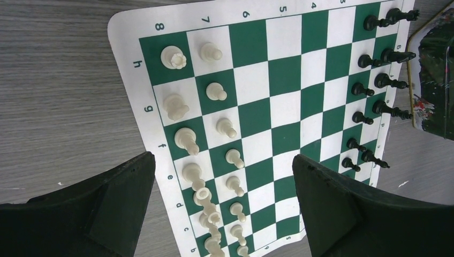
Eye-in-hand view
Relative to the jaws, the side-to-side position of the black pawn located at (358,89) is 16.2 centimeters to the right.
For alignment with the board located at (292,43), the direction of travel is right.
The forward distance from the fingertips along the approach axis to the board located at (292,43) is 12.8 centimeters.
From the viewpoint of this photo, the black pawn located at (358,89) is 27.9 centimeters away.
